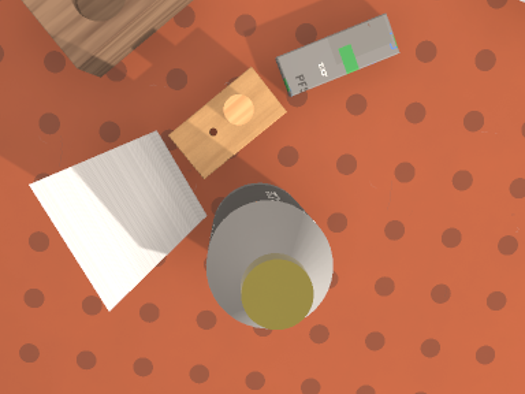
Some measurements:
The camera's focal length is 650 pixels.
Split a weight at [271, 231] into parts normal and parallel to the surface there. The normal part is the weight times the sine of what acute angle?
28°
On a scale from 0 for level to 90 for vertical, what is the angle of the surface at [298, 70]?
0°
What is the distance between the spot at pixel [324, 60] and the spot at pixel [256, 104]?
2.0 inches
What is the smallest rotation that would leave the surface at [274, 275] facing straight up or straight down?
0°
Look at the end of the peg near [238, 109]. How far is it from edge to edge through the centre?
0.7 inches
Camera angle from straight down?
7°
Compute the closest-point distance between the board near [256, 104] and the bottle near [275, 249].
0.7 inches
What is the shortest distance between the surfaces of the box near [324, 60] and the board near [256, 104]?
0.3 inches
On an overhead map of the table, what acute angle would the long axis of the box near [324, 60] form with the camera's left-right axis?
21°
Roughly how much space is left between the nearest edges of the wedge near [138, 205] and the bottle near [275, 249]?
0.2 inches
